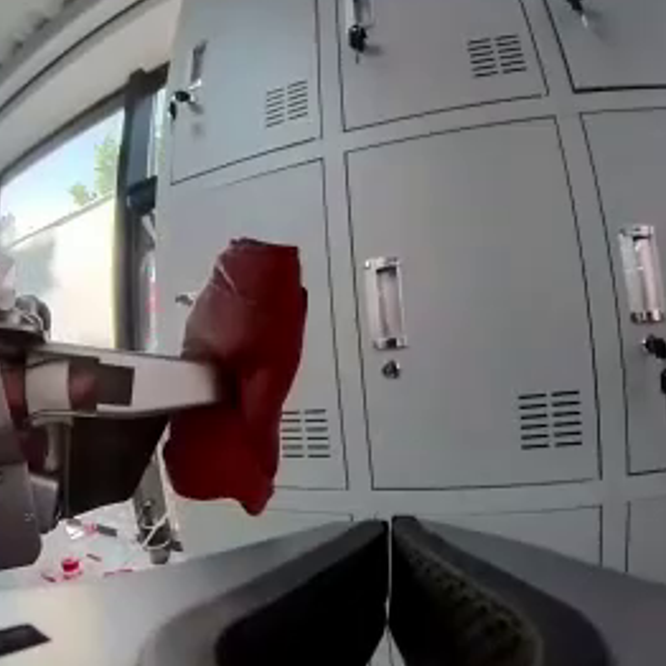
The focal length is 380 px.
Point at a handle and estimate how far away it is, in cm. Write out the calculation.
Location: (385, 316)
Opposite edges: (381, 257), (388, 348)
Apparent size = √((388 − 381)² + (348 − 257)²) = 91 px
True size ≈ 10.6 cm
Distance from the camera = focal length × true size ÷ apparent size = 380 × 10.6 ÷ 91 = 44.3 cm
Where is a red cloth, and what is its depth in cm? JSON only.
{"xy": [222, 451], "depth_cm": 18.6}
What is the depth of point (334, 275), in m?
0.452
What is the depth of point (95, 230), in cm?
150.4
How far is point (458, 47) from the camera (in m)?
0.425
